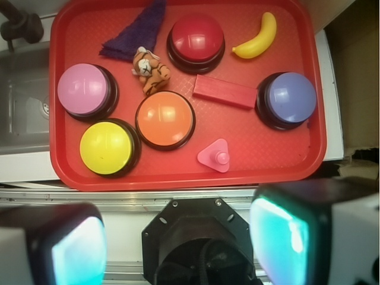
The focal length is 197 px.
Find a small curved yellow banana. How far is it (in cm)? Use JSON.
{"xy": [257, 37], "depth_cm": 28.4}
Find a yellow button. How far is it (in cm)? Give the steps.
Pixel: (107, 148)
Edge pixels: (79, 148), (140, 148)
Span in the image = 140 − 79 = 61 px
Real span ≈ 8.4 cm
Distance = focal length × real span ÷ span in the image = 197 × 8.4 ÷ 61 = 27.1 cm
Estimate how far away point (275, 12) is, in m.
0.305
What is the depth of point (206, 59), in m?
0.275
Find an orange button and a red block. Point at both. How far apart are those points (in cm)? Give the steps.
Orange button: pixel (166, 118), depth ≈ 26.5 cm
Red block: pixel (224, 91), depth ≈ 28.6 cm
Offset in the image plane ≈ 9.3 cm
Depth offset = 28.6 − 26.5 = 2.1 cm
Total distance = √(offset in the image plane² + depth offset²) = √(9.3² + 2.1²) = 9.5 cm
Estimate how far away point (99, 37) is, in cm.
30.0
